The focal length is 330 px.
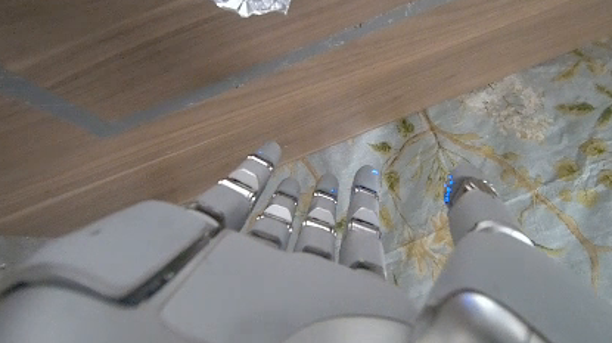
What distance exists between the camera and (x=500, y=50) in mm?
394

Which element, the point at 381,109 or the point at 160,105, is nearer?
the point at 160,105

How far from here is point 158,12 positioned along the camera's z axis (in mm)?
205

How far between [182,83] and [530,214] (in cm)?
45.2

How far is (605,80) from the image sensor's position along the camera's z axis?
441mm

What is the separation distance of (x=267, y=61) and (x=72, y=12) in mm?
126

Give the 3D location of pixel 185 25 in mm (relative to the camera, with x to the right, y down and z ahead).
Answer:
(-76, -86, 219)

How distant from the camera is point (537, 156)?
438 mm

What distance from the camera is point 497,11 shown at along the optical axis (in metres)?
0.311

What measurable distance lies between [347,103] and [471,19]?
154mm

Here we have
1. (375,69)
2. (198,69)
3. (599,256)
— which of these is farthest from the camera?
(599,256)

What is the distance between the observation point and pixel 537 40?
401mm

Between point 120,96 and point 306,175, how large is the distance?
299mm

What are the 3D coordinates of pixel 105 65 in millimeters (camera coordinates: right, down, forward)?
(-129, -64, 230)

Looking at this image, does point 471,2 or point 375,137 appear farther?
point 375,137

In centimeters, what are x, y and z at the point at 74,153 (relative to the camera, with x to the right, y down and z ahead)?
(-20.2, -1.4, 31.3)

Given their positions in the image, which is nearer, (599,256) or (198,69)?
(198,69)

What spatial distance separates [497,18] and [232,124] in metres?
0.296

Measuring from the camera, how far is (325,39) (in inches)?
10.63

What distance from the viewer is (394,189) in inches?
19.00

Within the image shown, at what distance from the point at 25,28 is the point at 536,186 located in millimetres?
536

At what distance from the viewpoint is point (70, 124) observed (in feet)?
0.899

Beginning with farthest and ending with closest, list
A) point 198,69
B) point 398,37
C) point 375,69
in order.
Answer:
point 375,69 > point 398,37 > point 198,69
